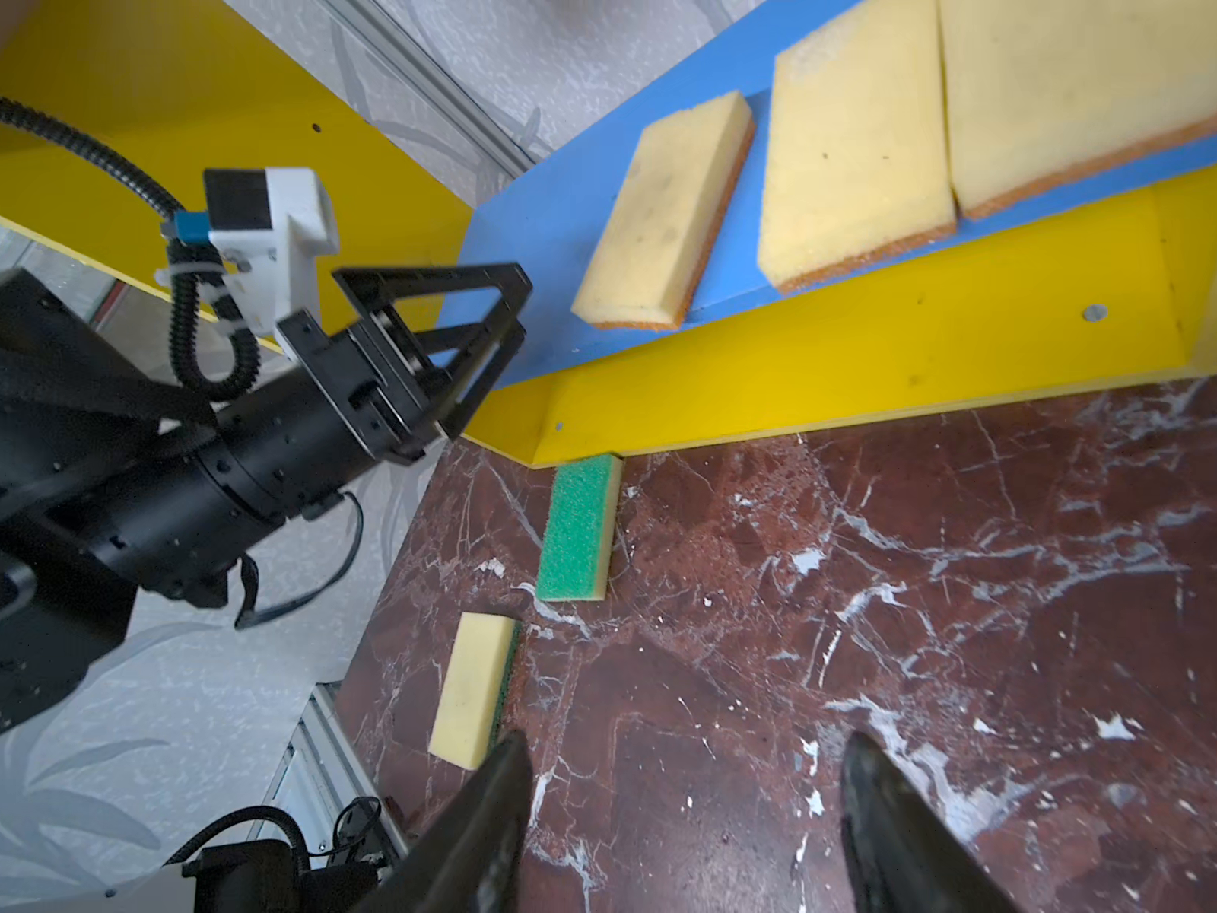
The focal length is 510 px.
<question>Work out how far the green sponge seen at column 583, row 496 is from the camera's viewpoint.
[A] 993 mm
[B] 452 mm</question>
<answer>B</answer>
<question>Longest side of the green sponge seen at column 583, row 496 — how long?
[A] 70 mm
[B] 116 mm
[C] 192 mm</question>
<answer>B</answer>
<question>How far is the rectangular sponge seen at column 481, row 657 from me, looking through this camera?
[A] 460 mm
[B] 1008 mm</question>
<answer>A</answer>
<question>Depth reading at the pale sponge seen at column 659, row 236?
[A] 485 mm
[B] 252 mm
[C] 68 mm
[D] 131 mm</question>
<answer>B</answer>
